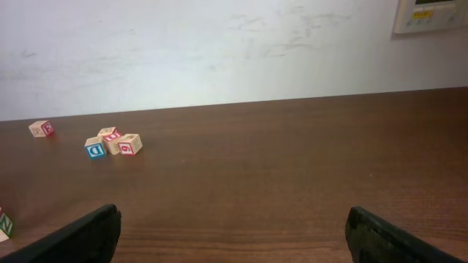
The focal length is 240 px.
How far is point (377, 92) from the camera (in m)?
0.599
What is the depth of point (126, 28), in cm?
55.1
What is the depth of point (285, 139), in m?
0.451
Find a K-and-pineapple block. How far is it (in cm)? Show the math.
Position in the image: (96, 150)
Opposite edges: (93, 137), (97, 157)
Span in the image = √((97 − 93)² + (157 − 137)²) = 20 px
Physical span ≈ 4.0 cm
Distance = focal length × physical span / span in the image = 240 × 4.0 / 20 = 48.0 cm
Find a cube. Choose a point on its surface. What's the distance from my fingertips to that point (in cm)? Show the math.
Where the fingertips would meet: at (231, 217), depth ≈ 9.5 cm
Cube: at (130, 145), depth ≈ 44.4 cm
Forward = object depth − fingertip depth = 44.4 − 9.5 = 34.9 cm
Right of the fingertips ≈ -19.0 cm
Down from the fingertips ≈ -0.8 cm
Distance = √(forward² + right² + down²) = √(34.9² + (-19.0)² + (-0.8)²) = 39.7 cm
